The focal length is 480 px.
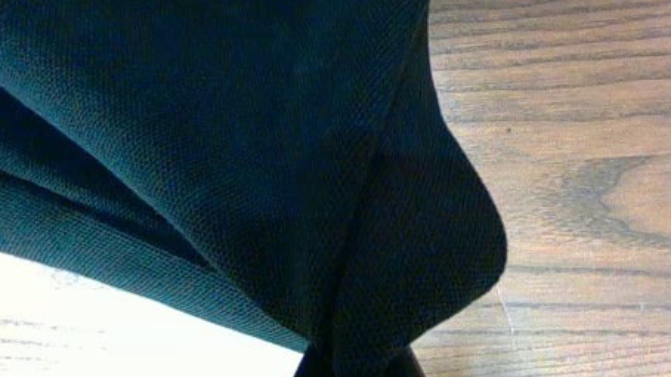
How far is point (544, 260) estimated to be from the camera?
0.680ft

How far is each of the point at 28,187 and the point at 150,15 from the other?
7.7cm

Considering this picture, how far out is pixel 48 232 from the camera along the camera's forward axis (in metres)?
0.18

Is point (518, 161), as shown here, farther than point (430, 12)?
Yes

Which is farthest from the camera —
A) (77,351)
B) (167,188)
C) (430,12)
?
(77,351)

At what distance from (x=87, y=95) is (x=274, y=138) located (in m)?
0.06

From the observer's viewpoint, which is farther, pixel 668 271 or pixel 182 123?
pixel 668 271

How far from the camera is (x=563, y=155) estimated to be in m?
0.18

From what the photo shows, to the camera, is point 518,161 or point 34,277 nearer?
point 518,161

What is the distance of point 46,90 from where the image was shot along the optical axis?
0.14 meters

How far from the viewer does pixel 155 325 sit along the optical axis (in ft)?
0.79

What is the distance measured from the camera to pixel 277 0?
0.16 metres

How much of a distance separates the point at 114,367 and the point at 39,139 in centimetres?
14.0

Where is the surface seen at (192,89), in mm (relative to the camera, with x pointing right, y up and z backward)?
(-43, 30, -147)

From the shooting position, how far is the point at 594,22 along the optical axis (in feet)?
0.53

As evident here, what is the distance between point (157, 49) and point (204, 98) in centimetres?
2.2

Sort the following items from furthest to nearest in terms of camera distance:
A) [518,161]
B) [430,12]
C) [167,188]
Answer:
[518,161], [430,12], [167,188]

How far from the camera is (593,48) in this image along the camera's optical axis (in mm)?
167

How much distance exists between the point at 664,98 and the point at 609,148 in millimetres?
26

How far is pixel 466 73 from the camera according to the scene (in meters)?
0.17

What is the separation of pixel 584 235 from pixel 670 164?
0.04 metres

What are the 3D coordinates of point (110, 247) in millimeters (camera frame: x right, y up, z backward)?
(-82, -22, -179)

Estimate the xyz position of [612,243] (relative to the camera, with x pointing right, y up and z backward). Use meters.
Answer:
(0.120, -0.024, -0.201)
